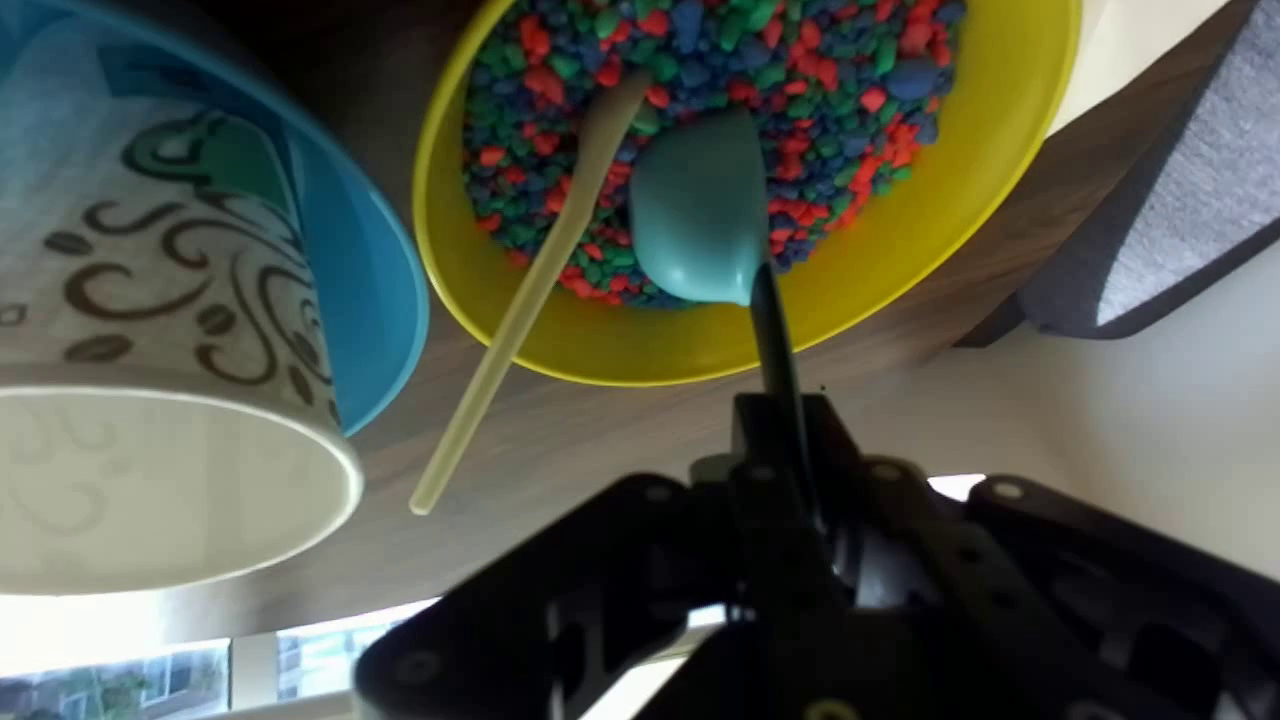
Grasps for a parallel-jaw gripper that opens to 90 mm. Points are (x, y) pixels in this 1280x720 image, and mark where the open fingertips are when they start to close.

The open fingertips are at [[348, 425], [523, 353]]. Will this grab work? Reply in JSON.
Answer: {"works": true}

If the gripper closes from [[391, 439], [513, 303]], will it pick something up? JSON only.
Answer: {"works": true}

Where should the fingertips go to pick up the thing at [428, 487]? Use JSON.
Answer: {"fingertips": [[381, 380], [503, 376]]}

